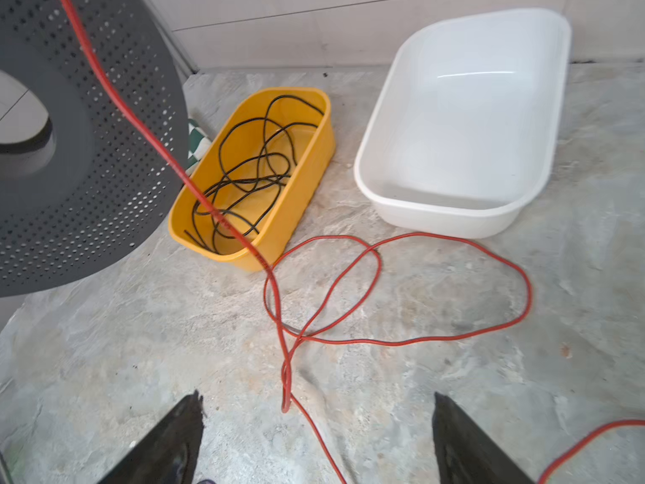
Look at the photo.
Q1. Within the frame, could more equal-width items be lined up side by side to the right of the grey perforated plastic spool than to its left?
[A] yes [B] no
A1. [A] yes

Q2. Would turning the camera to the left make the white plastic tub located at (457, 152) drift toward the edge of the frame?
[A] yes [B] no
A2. [A] yes

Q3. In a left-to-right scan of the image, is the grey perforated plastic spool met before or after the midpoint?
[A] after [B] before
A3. [B] before

